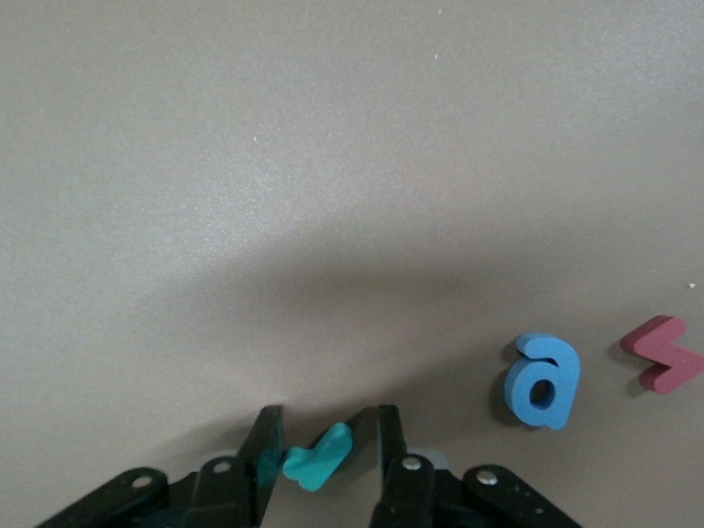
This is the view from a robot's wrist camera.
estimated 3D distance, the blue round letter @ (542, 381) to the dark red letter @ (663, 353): 45 millimetres
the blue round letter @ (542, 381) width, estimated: 25 millimetres
